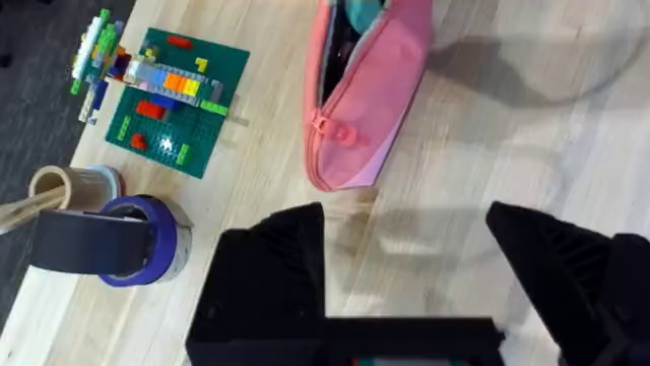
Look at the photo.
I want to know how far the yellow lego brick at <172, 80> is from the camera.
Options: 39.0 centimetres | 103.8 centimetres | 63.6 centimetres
39.0 centimetres
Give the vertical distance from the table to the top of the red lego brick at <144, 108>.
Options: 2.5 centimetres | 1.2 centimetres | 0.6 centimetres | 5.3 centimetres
2.5 centimetres
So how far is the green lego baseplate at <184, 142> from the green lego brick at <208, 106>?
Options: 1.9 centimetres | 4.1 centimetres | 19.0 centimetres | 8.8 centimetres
8.8 centimetres
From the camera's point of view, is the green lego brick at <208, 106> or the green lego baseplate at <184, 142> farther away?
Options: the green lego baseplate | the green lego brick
the green lego baseplate
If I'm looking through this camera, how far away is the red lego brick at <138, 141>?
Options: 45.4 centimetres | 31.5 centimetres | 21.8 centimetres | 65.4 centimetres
45.4 centimetres
